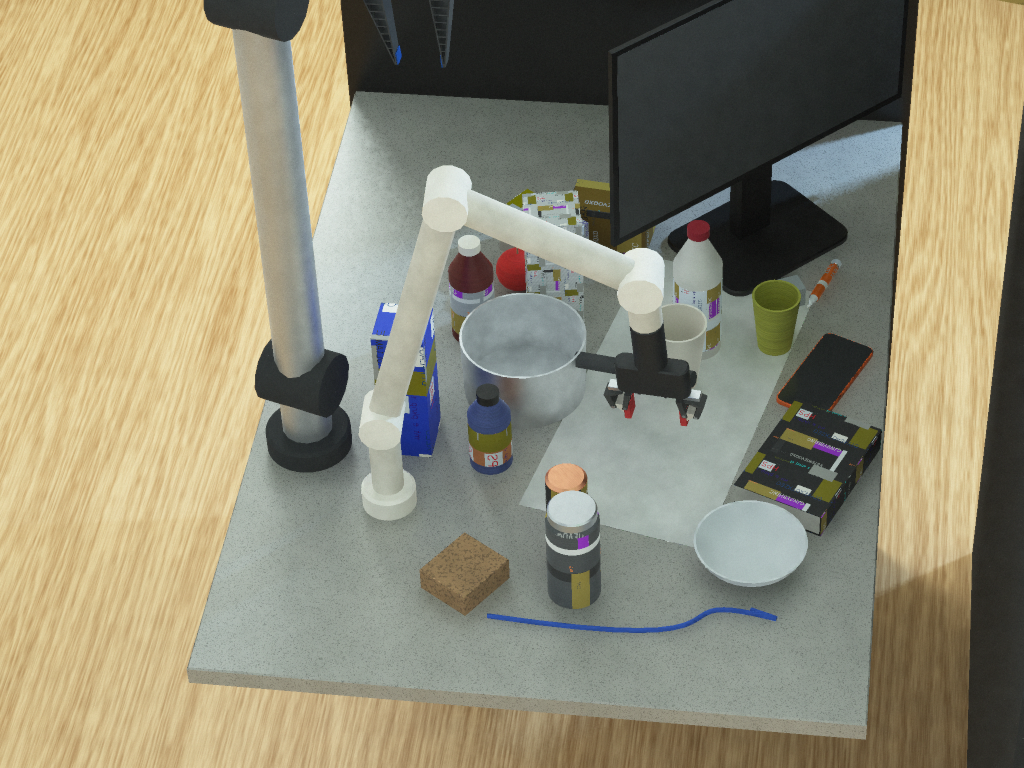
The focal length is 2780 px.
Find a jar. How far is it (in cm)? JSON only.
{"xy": [573, 550], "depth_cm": 340.0}
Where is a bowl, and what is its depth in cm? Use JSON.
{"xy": [750, 543], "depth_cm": 354.6}
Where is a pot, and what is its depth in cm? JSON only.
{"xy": [530, 356], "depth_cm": 381.5}
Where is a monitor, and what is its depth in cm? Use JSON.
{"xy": [743, 118], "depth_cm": 380.1}
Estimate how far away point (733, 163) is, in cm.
384.3
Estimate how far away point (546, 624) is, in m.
3.457
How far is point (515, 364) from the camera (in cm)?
380.5
